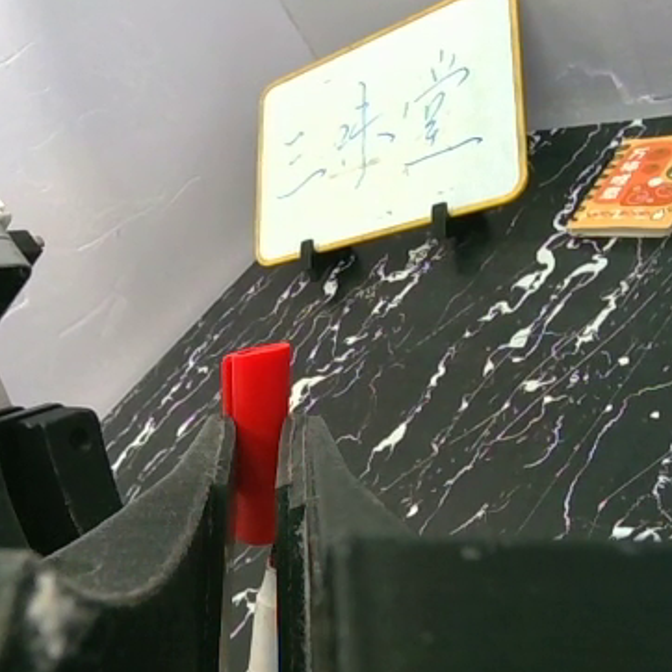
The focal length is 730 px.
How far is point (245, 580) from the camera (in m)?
0.476
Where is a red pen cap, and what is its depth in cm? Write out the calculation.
Pixel: (257, 375)
Endpoints: (257, 348), (257, 544)
Apparent size = 544 - 348 = 196 px
Physical size ≈ 3.8 cm
Depth = focal length · physical size / apparent size = 730 · 3.8 / 196 = 14.2 cm
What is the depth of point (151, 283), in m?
0.821
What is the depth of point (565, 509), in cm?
37.9
